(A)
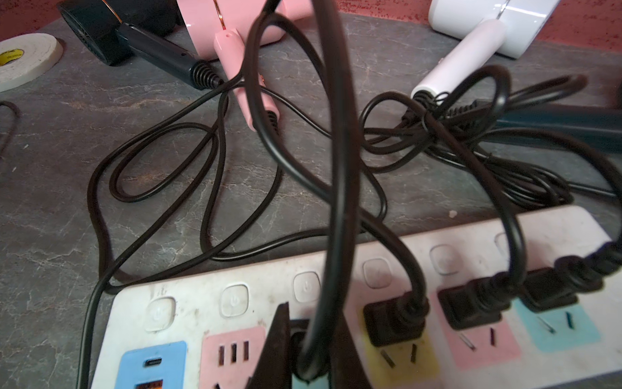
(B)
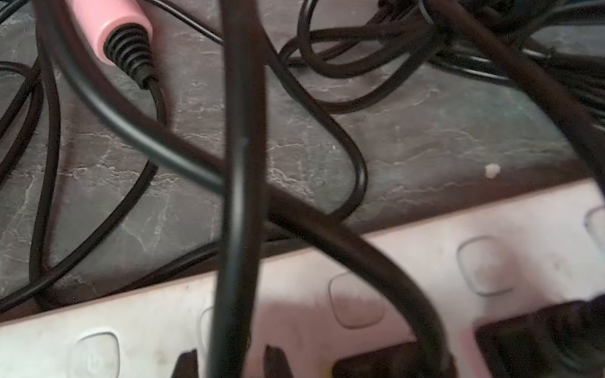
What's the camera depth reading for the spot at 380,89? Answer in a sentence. Seen from the camera, the spot at 380,89 lies at a depth of 16.4 centimetres.
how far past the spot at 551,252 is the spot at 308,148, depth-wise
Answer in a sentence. The spot at 308,148 sits deeper in the scene than the spot at 551,252, by 4.6 centimetres.
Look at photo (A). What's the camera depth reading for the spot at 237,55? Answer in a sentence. The distance from the camera to the spot at 237,55 is 23.6 centimetres.
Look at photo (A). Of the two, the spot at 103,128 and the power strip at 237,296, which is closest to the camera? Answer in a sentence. Between the spot at 103,128 and the power strip at 237,296, the one that comes first in depth is the power strip at 237,296.
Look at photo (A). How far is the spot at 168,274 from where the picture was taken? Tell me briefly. The depth at the spot at 168,274 is 16.5 centimetres.
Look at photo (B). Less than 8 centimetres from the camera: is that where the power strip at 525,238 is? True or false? False
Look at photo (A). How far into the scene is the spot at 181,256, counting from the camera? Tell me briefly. The spot at 181,256 is at a depth of 17.5 centimetres.
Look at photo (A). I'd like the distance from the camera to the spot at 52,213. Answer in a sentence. Along the camera's viewing axis, the spot at 52,213 is 19.9 centimetres out.
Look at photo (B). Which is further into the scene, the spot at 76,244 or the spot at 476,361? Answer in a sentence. As for the spot at 76,244 and the spot at 476,361, the farther away is the spot at 76,244.
